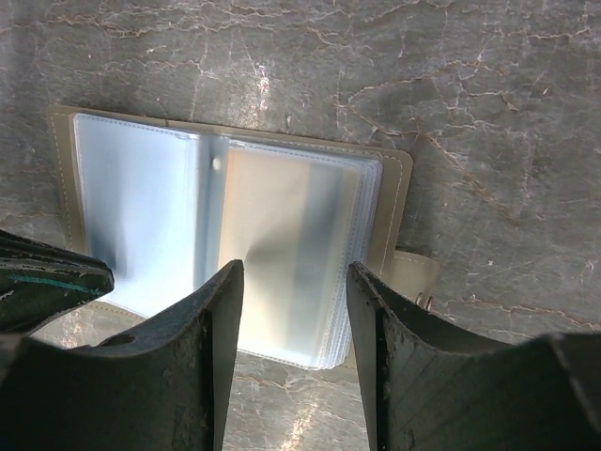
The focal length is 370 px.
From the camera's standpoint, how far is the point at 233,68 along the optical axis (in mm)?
148

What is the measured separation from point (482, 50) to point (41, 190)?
207 millimetres

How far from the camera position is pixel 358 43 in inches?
5.40

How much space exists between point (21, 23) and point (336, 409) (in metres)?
0.232

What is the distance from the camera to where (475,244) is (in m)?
0.149

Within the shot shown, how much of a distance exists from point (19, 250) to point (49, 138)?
0.195 ft

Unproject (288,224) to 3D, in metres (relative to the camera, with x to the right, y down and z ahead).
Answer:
(-0.004, -0.001, 0.153)

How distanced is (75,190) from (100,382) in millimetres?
161

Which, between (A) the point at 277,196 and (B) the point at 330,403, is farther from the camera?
(B) the point at 330,403

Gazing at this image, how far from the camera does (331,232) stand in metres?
0.151

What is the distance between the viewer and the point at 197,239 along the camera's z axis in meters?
0.161

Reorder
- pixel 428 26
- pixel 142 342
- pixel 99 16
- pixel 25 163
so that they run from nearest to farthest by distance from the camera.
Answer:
1. pixel 142 342
2. pixel 428 26
3. pixel 99 16
4. pixel 25 163

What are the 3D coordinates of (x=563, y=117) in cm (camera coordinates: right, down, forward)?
(9.5, -3.9, 13.1)

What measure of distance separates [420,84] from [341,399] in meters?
0.150

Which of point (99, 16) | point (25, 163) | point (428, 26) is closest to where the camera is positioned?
point (428, 26)

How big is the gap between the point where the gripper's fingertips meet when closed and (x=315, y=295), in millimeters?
18

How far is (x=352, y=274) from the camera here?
0.428 ft

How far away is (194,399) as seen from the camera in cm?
7.8

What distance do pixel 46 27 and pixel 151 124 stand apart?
0.206 feet

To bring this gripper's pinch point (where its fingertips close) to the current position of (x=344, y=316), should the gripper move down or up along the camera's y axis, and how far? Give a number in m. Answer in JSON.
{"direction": "down", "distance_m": 0.021}

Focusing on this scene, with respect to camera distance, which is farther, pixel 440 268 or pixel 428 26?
pixel 440 268

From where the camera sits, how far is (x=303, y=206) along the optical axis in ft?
0.492

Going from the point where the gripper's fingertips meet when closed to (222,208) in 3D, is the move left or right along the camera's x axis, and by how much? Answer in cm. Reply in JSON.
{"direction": "left", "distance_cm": 3.1}

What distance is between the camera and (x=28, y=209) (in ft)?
0.617

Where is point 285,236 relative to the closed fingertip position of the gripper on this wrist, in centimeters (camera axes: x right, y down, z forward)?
(-0.3, -1.4, 0.5)

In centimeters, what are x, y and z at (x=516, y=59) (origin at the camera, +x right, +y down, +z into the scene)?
(7.7, -5.9, 12.9)
